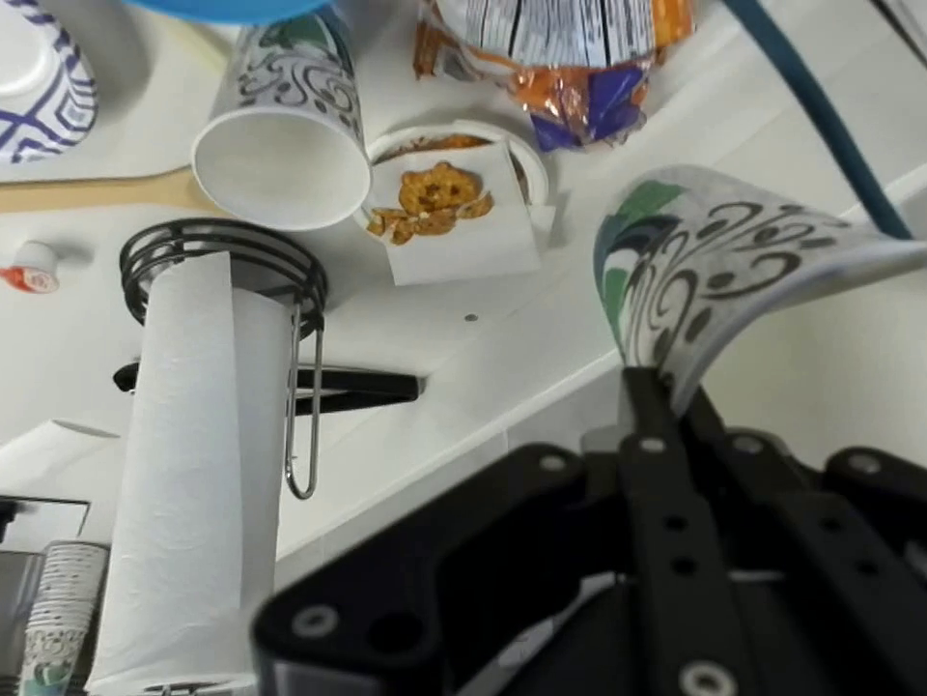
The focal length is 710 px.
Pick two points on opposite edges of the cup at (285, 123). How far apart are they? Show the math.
Physical span ≈ 7.9 cm
Opposite edges: (197, 138), (359, 111)
Span in the image = √((359 - 197)² + (138 - 111)²) = 164 px
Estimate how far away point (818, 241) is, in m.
0.148
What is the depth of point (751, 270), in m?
0.150
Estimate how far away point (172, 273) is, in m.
0.548
